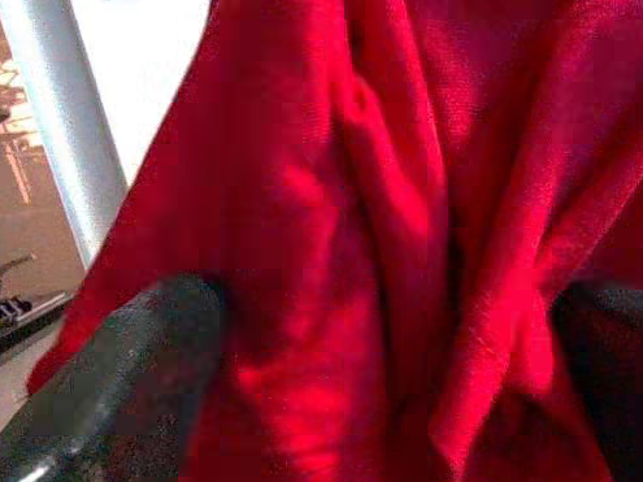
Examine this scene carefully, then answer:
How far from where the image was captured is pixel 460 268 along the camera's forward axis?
0.09 metres

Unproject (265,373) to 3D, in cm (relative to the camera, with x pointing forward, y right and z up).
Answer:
(9.2, -1.0, -2.3)

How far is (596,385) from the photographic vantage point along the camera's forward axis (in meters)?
0.08

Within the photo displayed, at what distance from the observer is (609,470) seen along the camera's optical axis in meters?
0.08

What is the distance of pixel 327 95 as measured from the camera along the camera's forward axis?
83 mm

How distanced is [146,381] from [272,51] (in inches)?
2.04

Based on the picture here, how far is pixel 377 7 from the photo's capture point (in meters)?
0.08

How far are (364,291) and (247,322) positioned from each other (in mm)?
21

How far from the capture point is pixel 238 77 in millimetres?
88

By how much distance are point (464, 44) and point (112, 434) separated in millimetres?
77

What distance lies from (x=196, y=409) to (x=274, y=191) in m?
0.04

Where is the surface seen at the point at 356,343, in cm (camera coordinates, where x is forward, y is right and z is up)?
(9.1, 0.6, -1.8)

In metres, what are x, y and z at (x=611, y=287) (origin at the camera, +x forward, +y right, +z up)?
(0.085, 0.048, -0.008)

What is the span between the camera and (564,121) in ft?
0.27

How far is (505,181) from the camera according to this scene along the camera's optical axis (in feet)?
0.28

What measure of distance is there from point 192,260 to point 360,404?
4.0 centimetres

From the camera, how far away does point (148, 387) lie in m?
0.07
